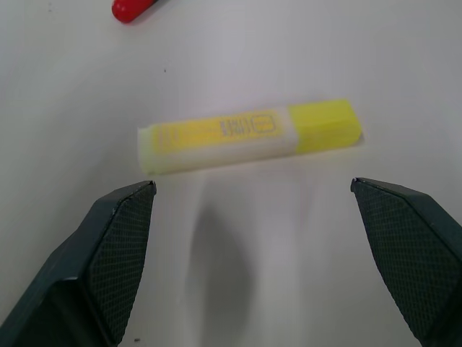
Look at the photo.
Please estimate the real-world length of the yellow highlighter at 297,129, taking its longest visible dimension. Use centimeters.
10.3 cm
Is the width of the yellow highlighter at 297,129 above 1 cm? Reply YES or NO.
YES
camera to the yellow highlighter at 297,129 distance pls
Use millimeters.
132 mm
